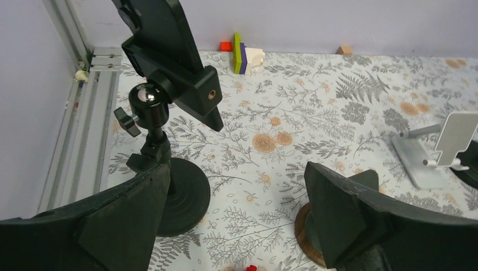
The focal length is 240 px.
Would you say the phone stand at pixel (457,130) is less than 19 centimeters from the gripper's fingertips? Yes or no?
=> no
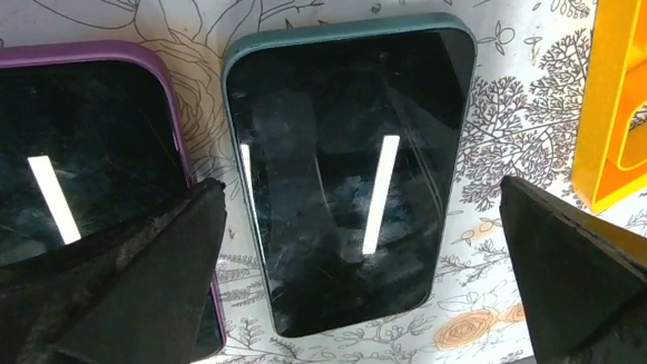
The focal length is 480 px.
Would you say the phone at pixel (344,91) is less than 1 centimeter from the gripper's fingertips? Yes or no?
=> no
